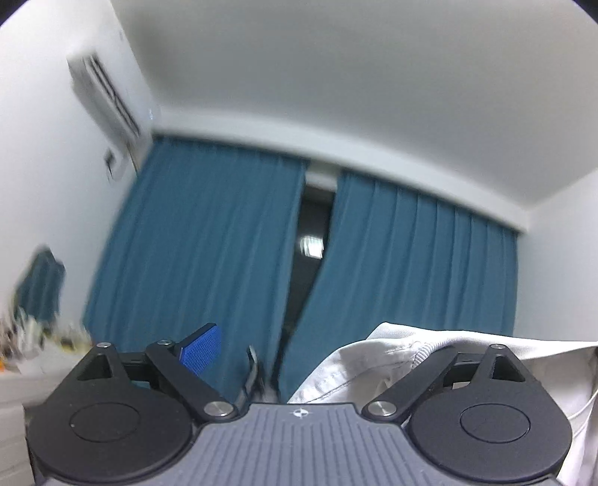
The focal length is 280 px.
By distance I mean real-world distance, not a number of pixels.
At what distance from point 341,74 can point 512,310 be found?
2.128m

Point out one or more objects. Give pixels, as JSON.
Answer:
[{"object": "white T-shirt", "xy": [378, 366]}]

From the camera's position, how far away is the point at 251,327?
1.680 m

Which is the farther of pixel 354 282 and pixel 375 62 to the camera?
pixel 354 282

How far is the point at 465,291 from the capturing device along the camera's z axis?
5.952ft

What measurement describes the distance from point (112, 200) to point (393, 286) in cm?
205.5

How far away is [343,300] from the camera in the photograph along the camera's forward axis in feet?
5.747

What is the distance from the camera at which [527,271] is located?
174.9cm

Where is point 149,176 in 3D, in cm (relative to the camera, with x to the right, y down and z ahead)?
(-116.8, -65.2, 183.5)

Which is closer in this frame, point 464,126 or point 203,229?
point 464,126

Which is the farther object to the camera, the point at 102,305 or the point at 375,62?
the point at 102,305

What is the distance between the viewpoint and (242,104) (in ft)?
5.297

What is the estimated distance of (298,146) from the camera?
68.74 inches

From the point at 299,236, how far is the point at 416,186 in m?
0.901

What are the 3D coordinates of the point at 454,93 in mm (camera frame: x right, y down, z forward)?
(796, -885, 1112)

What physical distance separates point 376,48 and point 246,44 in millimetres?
668

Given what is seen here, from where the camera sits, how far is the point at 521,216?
1.823 meters

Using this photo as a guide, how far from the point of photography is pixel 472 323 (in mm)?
1772
